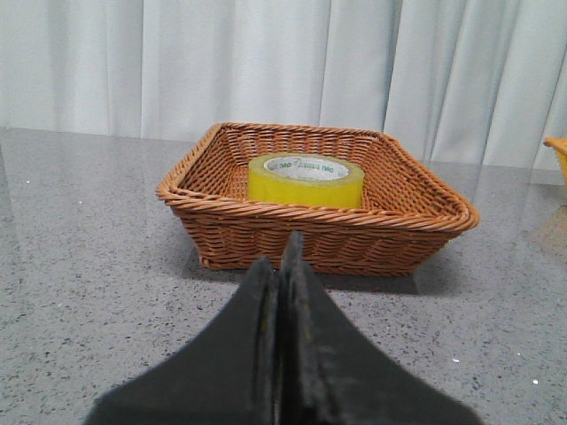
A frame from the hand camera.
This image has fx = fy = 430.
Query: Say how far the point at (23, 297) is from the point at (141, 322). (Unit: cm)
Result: Looks like 8.7 centimetres.
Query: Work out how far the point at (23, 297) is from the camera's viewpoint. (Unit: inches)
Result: About 11.6 inches.
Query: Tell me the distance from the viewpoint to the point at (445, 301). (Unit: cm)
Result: Roughly 32.9 centimetres.
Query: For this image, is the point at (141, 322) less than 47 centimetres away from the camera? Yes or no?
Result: Yes
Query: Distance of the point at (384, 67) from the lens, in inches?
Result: That's 29.4 inches.
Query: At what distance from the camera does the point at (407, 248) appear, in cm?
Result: About 32.3 centimetres from the camera.
